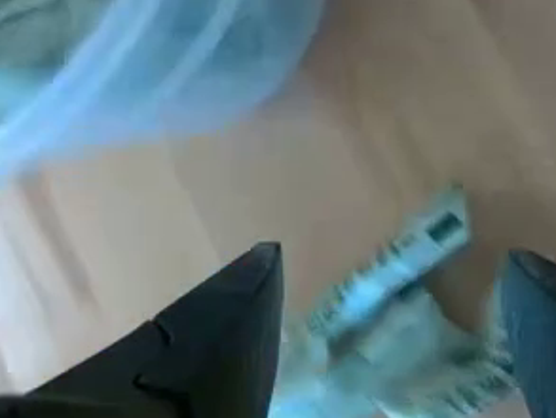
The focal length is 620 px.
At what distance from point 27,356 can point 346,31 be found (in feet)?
0.461

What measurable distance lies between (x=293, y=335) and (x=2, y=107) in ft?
0.279

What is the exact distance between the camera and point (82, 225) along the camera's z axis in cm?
19.2

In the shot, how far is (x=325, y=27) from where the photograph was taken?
0.513ft

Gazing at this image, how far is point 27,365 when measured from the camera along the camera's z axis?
20.4 centimetres

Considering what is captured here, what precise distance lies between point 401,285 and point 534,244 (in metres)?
0.033

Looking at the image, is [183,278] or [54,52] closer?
[54,52]

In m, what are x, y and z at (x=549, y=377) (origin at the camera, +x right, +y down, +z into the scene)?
(0.041, 0.025, 0.089)

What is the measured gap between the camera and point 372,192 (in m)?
0.154

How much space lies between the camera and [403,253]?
0.146 meters

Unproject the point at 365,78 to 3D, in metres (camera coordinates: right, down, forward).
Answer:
(0.022, -0.033, 0.153)

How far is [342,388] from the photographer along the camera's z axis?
5.91 inches

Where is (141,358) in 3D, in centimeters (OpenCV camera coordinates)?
(-1.4, 1.6, 6.9)

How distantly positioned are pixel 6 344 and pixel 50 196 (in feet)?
0.166

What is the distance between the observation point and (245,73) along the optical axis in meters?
0.149

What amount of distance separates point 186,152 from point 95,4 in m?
0.050

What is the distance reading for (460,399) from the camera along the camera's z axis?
0.139m

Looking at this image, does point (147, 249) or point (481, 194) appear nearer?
point (481, 194)

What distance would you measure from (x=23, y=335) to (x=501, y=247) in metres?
0.149

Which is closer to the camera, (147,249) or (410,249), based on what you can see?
(410,249)

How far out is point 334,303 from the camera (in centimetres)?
15.2
